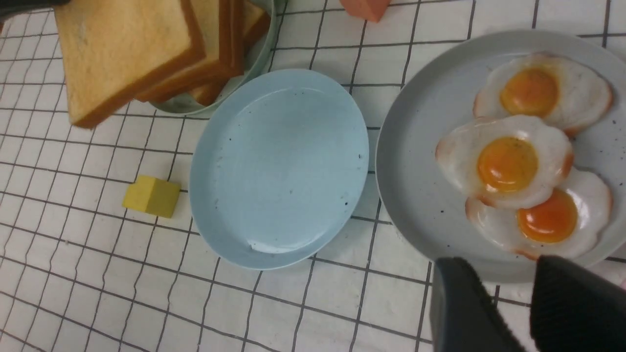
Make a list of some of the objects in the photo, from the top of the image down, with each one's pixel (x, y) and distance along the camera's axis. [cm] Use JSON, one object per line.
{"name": "fried egg", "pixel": [569, 96], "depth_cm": 30.8}
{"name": "fried egg", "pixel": [517, 162], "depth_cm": 30.0}
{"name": "light blue oval plate", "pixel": [279, 168], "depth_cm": 41.3}
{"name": "yellow block", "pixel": [154, 196], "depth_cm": 43.8}
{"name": "gray round plate", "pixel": [417, 198], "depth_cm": 34.5}
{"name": "fried egg", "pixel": [569, 224], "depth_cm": 28.9}

